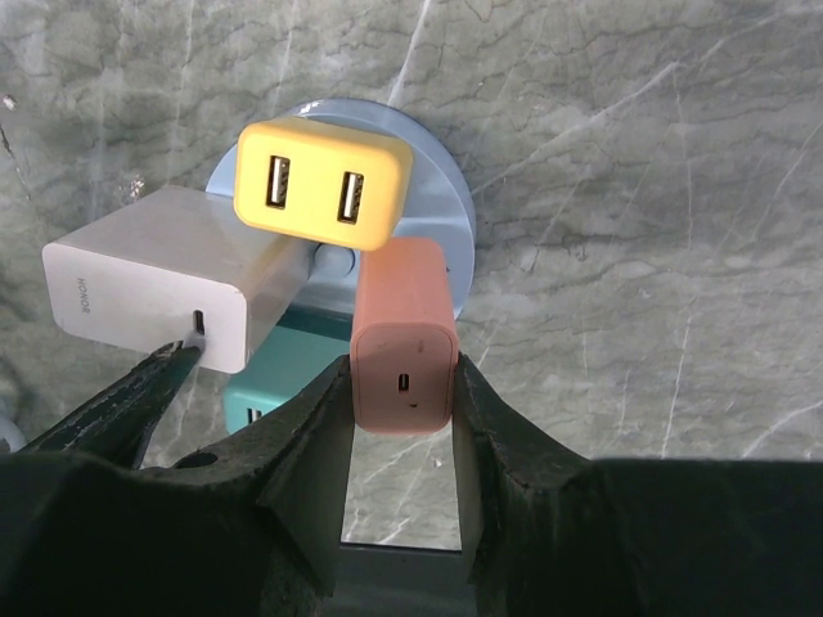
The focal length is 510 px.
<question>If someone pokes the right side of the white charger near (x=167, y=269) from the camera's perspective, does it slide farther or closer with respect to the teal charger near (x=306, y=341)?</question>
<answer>farther</answer>
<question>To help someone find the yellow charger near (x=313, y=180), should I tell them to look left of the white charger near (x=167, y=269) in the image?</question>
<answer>no</answer>
